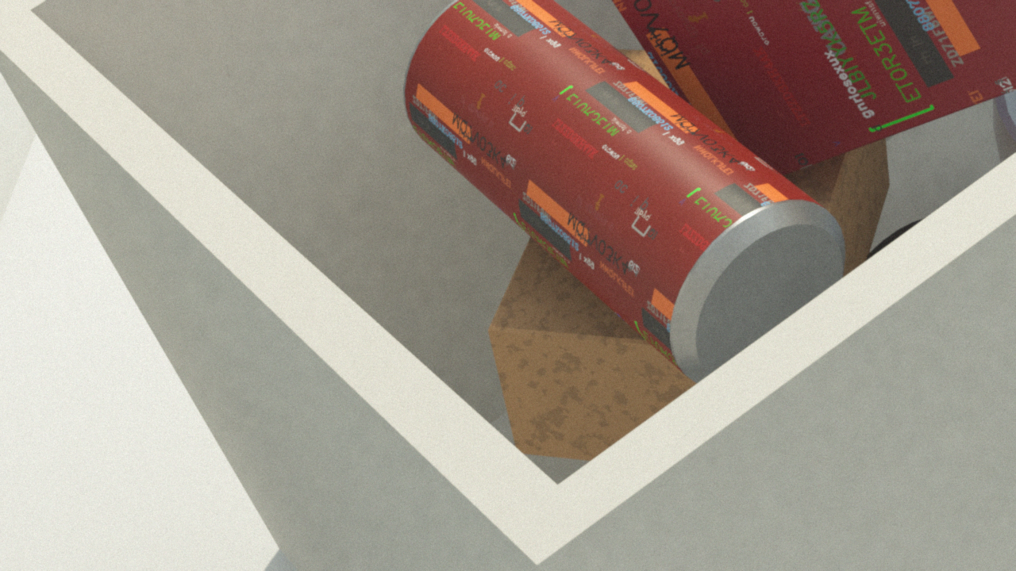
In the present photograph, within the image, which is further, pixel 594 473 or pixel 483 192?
pixel 483 192

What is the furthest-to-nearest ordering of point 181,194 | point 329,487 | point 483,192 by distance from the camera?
point 483,192, point 329,487, point 181,194

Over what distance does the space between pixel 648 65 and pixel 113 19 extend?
15.8 centimetres

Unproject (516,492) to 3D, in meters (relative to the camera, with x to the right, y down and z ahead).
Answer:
(0.002, 0.038, 0.444)

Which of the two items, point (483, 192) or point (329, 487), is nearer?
point (329, 487)

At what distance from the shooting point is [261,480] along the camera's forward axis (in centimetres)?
71.6

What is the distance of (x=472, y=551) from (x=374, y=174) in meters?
0.270

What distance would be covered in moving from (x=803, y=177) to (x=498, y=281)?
14.5cm

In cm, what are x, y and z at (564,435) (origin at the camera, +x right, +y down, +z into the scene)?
(1.5, 4.1, 65.3)

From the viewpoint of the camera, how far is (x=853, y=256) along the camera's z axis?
68.0 cm

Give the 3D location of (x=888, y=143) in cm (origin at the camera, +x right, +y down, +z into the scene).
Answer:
(13.2, -4.9, 83.5)

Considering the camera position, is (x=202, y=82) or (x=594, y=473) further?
(x=202, y=82)

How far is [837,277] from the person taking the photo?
0.592 meters

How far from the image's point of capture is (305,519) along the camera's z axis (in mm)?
681

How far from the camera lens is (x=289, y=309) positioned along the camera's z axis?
20.06 inches

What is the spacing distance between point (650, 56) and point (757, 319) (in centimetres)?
9.5

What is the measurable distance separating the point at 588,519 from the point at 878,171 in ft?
0.977

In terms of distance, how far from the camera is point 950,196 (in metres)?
0.804

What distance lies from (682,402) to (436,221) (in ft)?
1.018

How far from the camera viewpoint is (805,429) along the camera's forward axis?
0.450 m

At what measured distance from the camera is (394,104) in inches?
28.47

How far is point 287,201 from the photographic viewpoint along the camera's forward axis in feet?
2.355

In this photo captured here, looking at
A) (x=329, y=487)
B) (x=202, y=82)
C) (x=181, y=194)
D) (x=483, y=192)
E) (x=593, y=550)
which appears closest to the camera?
(x=593, y=550)
